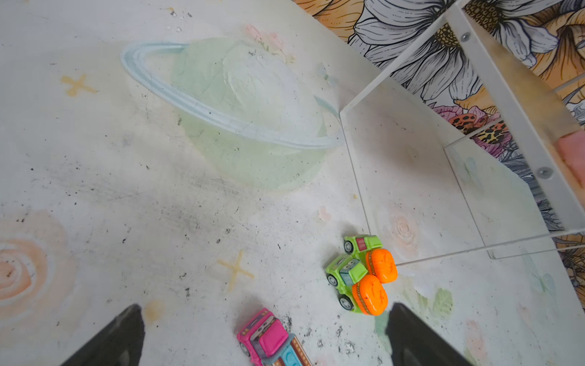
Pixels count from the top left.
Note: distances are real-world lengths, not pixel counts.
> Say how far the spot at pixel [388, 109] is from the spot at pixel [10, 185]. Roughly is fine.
492 mm.
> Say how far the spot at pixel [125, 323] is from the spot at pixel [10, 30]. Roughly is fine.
233 mm.
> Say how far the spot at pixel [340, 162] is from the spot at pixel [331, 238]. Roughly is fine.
100 mm.
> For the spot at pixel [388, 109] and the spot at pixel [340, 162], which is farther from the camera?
The spot at pixel [388, 109].
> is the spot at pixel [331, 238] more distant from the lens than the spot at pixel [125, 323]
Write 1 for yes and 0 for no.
1
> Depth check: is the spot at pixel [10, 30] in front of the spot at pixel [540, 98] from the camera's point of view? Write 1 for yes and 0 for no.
1
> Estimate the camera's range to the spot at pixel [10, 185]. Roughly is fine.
135 mm.
